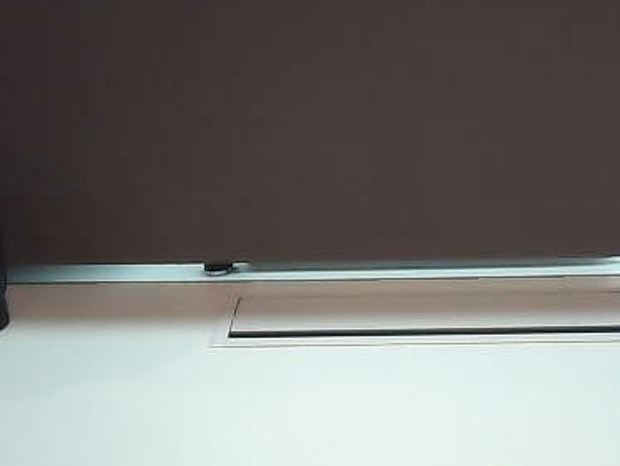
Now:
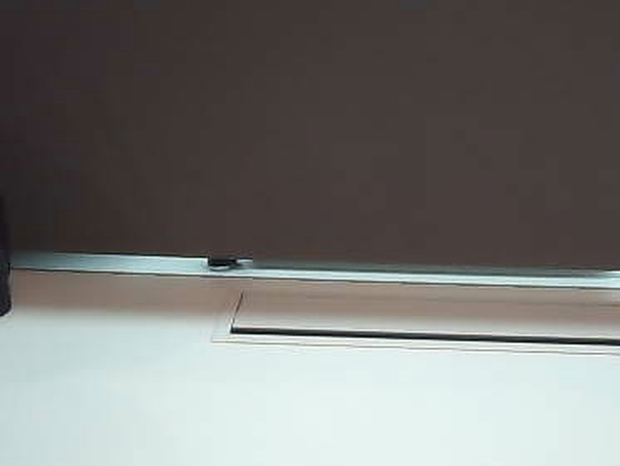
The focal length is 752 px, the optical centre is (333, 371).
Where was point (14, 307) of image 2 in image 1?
[12, 321]
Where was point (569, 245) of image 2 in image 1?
[564, 234]
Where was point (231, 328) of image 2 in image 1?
[229, 333]
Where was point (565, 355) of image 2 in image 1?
[565, 344]
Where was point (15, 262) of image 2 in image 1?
[12, 276]
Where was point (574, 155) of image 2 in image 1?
[565, 143]
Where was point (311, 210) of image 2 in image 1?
[304, 211]
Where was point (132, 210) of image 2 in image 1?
[125, 219]
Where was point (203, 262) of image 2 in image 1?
[200, 267]
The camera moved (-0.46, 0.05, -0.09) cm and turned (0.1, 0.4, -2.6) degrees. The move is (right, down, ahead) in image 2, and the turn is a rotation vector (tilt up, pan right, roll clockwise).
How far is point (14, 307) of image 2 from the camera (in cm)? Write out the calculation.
In image 1: (12, 321)
Lens distortion: small
With the camera's turn undone = (12, 321) rotated by (-0.1, -0.4, 2.6) degrees = (8, 307)
Parallax in x = 8 - 14 = -6 px, too small to triangulate
Depth by eye ≈ 64.9 cm
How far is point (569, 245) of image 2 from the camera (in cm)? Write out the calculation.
In image 1: (564, 234)
Lens distortion: small
With the camera's turn undone = (564, 234) rotated by (-0.1, -0.4, 2.6) degrees = (564, 246)
Parallax in x = 564 - 569 = -5 px, too small to triangulate
Depth by eye ≈ 71.1 cm
